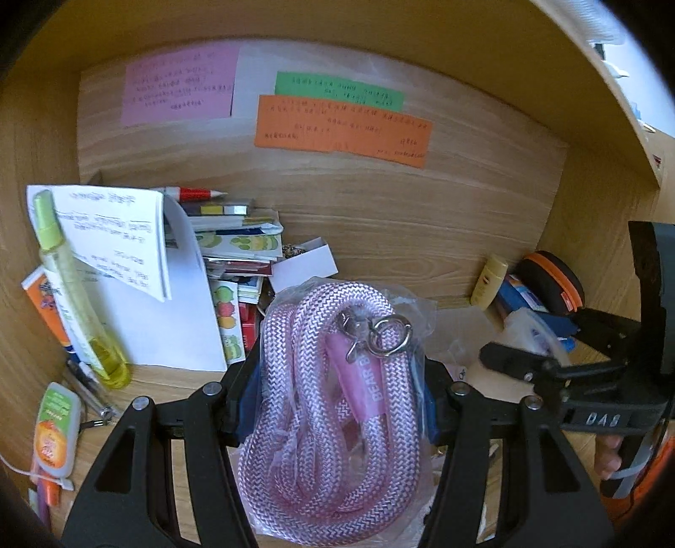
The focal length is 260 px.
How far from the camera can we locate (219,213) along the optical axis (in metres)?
0.237

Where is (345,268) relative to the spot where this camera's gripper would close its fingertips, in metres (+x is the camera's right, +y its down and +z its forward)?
(0.011, -0.041, 0.234)

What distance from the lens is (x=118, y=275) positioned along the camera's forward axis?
0.437 feet

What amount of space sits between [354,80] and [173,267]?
0.261 meters

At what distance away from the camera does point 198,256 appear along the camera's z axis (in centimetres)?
17.1

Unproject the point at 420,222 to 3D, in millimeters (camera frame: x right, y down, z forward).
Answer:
(117, -71, 348)

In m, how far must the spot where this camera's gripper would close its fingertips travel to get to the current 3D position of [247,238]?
0.144

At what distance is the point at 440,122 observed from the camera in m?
0.269

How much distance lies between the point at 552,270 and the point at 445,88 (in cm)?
33.3

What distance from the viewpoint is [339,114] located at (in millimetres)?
250

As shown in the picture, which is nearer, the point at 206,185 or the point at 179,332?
the point at 179,332

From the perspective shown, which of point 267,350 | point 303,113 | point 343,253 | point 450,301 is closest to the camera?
point 267,350

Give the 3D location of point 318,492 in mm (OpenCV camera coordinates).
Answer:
(-7, 79, 67)

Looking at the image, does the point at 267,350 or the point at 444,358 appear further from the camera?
the point at 444,358

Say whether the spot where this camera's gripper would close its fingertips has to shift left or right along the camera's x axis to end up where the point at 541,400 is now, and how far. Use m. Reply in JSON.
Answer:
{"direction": "right", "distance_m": 0.069}

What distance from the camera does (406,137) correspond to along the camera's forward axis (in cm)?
27.7

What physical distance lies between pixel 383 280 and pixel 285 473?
0.335m

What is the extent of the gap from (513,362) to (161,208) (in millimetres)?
215

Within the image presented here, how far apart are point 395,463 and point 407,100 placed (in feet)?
1.083

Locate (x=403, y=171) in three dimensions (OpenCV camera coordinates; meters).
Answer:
(0.083, -0.127, 0.303)

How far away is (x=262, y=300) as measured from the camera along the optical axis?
273 millimetres

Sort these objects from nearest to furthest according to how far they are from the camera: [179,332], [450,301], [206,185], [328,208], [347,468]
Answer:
1. [347,468]
2. [179,332]
3. [206,185]
4. [328,208]
5. [450,301]

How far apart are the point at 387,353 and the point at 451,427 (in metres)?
0.039

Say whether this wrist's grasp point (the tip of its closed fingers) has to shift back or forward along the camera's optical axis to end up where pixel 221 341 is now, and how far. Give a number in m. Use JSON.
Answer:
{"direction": "forward", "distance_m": 0.104}

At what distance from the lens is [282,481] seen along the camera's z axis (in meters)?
0.068

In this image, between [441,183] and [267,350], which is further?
[441,183]

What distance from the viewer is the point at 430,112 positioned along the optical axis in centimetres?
26.1
